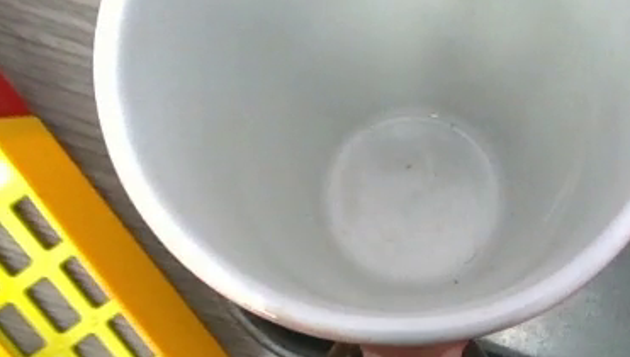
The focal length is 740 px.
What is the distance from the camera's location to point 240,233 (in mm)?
112

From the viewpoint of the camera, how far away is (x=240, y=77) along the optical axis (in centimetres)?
12.7

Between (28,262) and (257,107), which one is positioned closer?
(257,107)

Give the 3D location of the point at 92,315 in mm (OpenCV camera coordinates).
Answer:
(-66, 42, 230)

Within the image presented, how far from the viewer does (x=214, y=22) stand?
0.119m

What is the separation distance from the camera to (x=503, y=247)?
0.142 metres

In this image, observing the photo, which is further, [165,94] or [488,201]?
[488,201]

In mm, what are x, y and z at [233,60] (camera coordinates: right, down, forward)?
(-12, -19, 125)

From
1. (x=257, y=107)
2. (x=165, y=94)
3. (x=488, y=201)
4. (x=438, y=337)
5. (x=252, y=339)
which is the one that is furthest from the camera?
(x=252, y=339)

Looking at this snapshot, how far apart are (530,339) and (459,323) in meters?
0.142

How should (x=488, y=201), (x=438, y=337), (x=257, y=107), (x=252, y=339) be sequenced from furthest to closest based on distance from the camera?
(x=252, y=339) > (x=488, y=201) > (x=257, y=107) > (x=438, y=337)

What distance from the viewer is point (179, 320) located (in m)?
0.212

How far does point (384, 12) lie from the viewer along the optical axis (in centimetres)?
13.8

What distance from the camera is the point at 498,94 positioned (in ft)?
0.478

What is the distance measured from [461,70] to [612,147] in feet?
0.158

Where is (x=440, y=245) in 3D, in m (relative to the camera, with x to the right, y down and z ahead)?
(0.027, 0.014, 0.155)

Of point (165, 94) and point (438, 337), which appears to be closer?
point (438, 337)

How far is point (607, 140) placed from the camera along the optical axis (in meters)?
0.109

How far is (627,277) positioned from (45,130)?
0.568 feet

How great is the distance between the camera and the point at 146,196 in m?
0.097

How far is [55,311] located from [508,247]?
0.495ft

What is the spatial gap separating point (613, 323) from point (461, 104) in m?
0.099
